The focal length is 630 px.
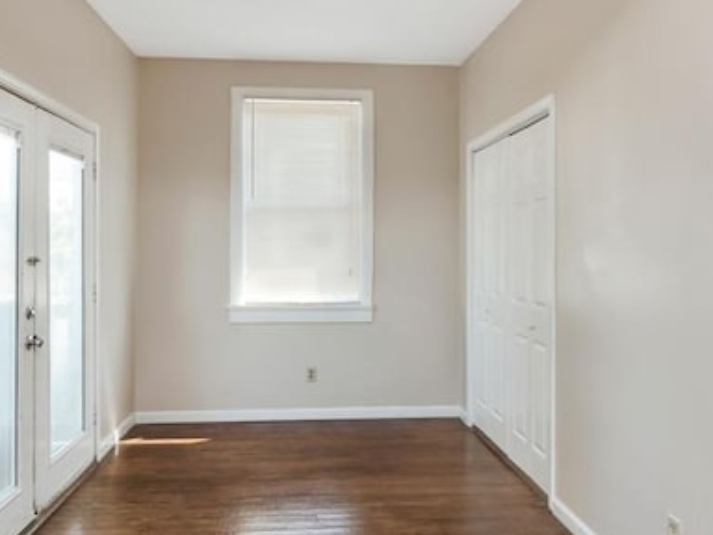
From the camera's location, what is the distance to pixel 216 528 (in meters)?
2.96

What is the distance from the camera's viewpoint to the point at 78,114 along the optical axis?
3.49 meters

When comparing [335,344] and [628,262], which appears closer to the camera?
[628,262]

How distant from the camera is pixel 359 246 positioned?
16.0ft

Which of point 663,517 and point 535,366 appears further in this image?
point 535,366

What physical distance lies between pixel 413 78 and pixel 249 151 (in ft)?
4.49

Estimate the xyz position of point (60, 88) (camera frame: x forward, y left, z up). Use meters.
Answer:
(3.23, 1.50, 0.91)

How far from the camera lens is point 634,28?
237 centimetres

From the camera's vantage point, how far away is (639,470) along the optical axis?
236cm

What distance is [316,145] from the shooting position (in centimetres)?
483

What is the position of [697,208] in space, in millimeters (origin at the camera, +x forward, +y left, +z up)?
(2008, -1086, 187)

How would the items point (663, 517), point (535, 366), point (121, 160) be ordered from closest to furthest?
point (663, 517) < point (535, 366) < point (121, 160)

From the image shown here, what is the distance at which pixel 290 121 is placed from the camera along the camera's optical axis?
4809mm

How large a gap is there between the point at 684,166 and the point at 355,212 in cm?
300

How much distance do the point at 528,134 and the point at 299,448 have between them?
7.92 ft

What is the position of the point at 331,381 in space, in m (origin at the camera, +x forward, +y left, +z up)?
(4.87, 0.19, -0.87)

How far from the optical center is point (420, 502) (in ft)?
10.8

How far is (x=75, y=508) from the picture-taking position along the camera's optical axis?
3.21 meters

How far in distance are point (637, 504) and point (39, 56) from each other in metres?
3.20

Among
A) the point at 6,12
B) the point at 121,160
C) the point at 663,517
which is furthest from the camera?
the point at 121,160

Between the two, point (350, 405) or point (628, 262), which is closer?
point (628, 262)

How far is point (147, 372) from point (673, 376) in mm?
3706

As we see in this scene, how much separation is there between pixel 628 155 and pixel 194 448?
3.16 meters
